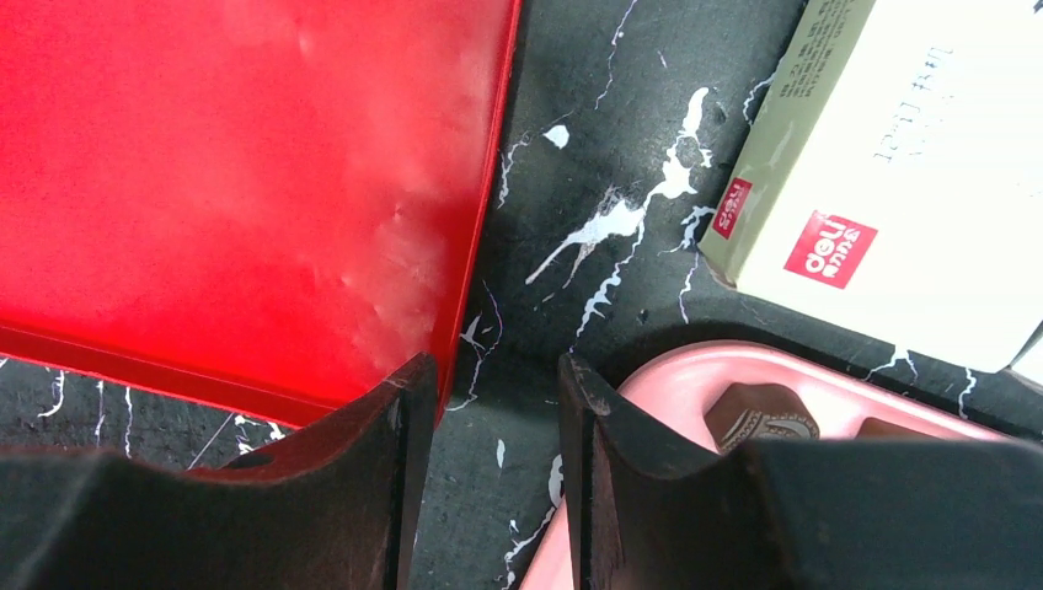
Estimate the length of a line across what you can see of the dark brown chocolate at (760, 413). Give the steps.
Real span ≈ 2.4 cm
Opposite edges: (706, 422), (803, 406)
Span in the image = √((803 − 706)² + (422 − 406)²) = 98 px
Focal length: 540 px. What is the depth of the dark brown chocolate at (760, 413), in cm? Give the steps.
Distance from the camera = focal length × real span / span in the image = 540 × 2.4 / 98 = 13.2 cm
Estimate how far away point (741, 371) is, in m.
0.140
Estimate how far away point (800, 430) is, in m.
0.132
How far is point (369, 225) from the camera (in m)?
0.144
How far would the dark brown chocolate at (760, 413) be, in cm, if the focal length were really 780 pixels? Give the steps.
Distance from the camera = focal length × real span / span in the image = 780 × 2.4 / 98 = 19.1 cm
